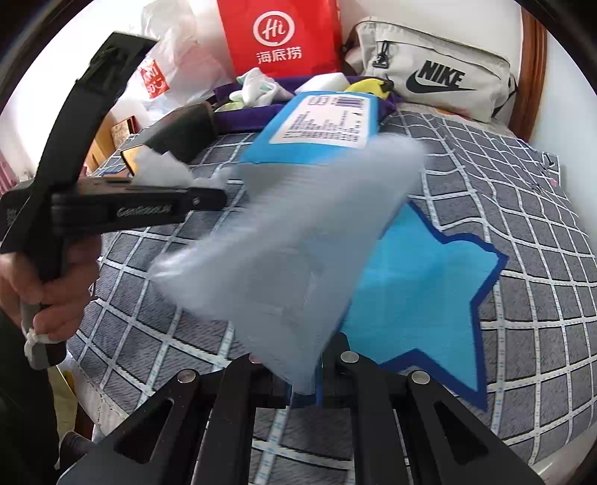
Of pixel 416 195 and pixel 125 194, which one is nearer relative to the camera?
pixel 125 194

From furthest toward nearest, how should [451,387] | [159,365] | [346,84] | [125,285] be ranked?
1. [346,84]
2. [125,285]
3. [159,365]
4. [451,387]

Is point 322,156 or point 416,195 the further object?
point 416,195

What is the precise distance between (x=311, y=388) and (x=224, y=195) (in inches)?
6.48

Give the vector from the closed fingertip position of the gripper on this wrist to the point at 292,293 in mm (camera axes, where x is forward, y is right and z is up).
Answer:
(-66, -4, 26)

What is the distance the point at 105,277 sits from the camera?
0.536ft

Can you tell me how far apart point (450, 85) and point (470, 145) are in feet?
0.537

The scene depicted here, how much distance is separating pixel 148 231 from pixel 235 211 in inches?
3.79

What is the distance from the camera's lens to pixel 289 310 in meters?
0.064

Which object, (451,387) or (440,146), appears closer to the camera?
(451,387)

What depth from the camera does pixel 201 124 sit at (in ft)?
0.834

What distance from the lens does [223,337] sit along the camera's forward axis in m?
0.127

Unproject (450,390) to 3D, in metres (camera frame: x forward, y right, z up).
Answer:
(0.089, 0.079, -0.074)

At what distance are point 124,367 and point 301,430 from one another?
131mm

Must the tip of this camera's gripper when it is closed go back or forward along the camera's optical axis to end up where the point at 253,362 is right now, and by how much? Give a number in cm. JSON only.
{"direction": "back", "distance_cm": 5.1}

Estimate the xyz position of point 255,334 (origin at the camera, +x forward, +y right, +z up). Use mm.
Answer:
(64, -14, -24)

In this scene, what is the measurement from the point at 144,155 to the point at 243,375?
0.571 feet

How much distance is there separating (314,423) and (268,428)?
2.4 cm

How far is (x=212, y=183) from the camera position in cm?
18.5

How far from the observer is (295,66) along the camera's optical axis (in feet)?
1.159

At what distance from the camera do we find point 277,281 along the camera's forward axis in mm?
61

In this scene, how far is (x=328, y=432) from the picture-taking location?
88mm

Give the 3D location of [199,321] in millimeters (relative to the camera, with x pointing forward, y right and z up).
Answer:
(134, -67, -44)

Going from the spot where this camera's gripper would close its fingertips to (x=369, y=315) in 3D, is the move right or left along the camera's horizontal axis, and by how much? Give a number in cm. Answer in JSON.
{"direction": "right", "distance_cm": 3.6}

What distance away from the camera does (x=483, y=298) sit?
11.3 centimetres

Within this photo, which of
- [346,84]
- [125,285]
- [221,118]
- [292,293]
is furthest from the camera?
[221,118]

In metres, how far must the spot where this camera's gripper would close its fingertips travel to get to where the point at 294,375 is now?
0.057
